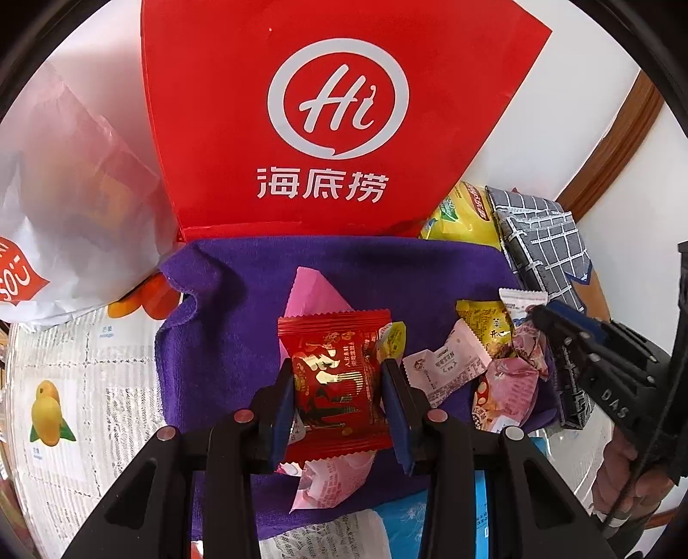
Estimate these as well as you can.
Q1. Can you see whether the red paper bag at [327, 120] or the spot at pixel [491, 276] is farther from the camera? Reply in plain English.
A1. That would be the spot at pixel [491, 276].

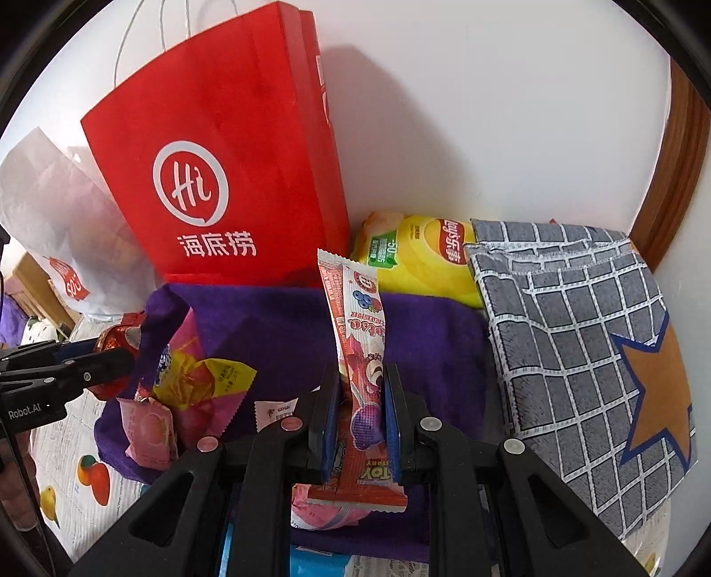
Q2. Can you see whether the yellow chip bag at [418, 253] or the long red-and-white snack stick at [360, 351] is farther from the camera? Reply in plain English.
A2. That would be the yellow chip bag.

